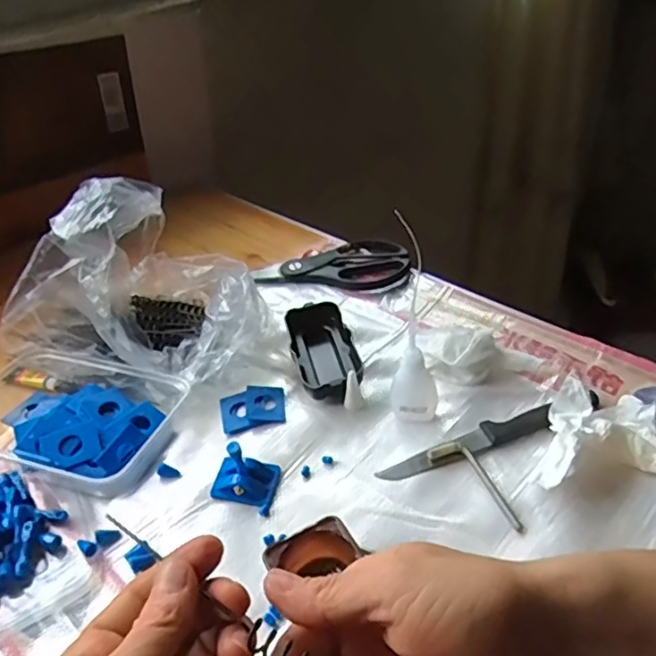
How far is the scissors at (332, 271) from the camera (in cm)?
65.3
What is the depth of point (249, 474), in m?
0.414
